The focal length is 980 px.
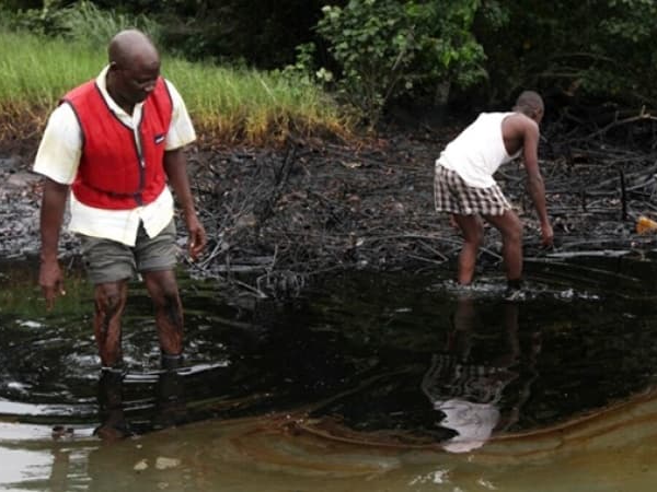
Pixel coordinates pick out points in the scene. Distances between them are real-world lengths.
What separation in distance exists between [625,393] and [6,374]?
314 centimetres

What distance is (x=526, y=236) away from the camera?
322 inches

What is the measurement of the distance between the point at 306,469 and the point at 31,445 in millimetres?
1204

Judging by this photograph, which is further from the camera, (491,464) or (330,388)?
(330,388)

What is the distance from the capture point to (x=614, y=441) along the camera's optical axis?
167 inches

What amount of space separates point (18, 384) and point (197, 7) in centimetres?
1007

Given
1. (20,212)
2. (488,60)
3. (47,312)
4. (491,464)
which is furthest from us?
(488,60)

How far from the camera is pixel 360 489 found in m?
3.73

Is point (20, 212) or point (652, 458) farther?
point (20, 212)

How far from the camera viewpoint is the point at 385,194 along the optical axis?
30.2 feet

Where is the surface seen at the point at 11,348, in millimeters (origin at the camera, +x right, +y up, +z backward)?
(-1777, -574, -5466)

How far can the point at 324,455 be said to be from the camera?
4.10 metres

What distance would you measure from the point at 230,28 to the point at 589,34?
479 cm

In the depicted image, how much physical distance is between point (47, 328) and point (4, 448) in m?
1.76

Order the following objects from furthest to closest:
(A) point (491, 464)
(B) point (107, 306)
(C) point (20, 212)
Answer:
1. (C) point (20, 212)
2. (B) point (107, 306)
3. (A) point (491, 464)

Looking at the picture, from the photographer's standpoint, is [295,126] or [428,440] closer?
[428,440]

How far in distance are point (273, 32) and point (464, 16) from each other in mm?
3210

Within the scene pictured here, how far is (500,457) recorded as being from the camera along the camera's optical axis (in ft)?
13.3

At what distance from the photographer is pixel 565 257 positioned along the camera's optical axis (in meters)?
7.65

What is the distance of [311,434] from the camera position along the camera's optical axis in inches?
170

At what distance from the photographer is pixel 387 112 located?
12744 mm

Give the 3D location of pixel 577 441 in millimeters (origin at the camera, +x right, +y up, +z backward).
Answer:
(1074, -843, -4252)

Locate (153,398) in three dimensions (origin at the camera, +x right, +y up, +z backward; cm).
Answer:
(-84, -74, -473)
